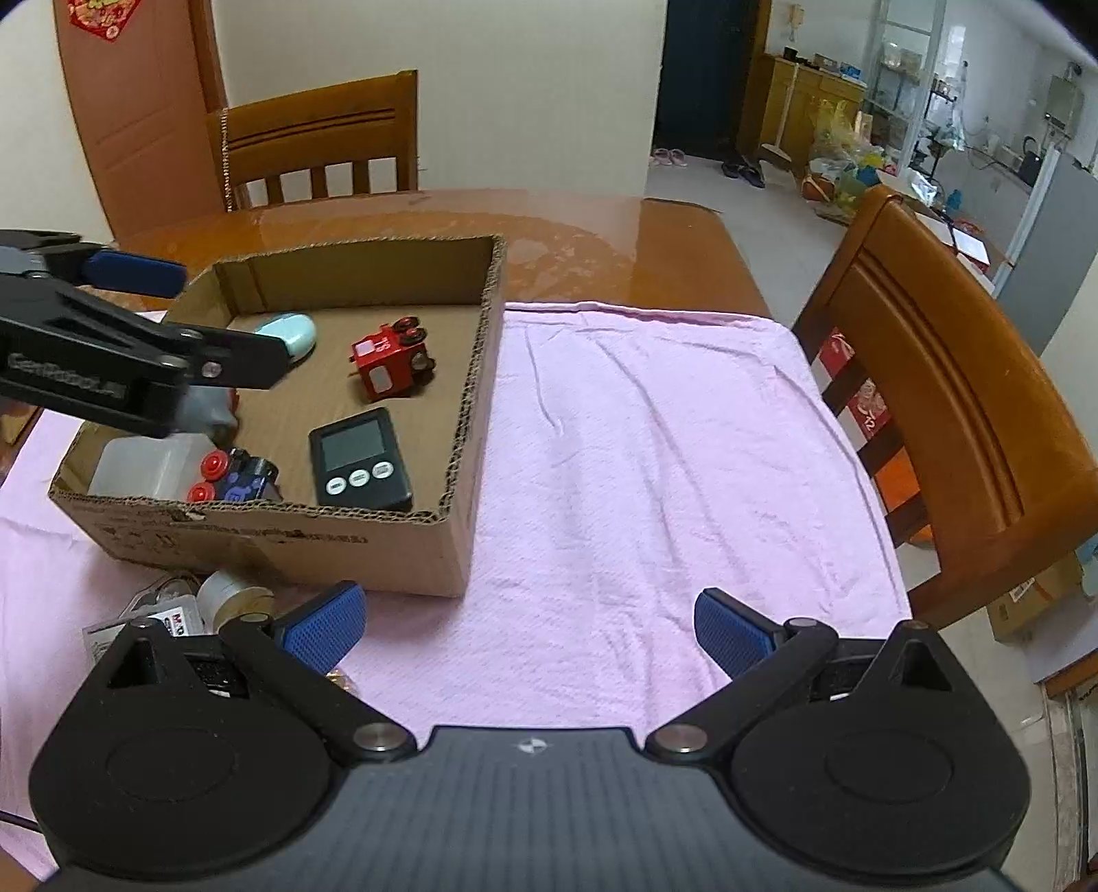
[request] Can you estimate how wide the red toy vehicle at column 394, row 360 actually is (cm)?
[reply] 4.5 centimeters
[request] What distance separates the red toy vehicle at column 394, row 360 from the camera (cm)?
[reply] 30.0 centimeters
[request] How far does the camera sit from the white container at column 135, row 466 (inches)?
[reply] 9.2 inches
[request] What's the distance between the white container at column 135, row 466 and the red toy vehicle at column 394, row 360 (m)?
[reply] 0.175 meters
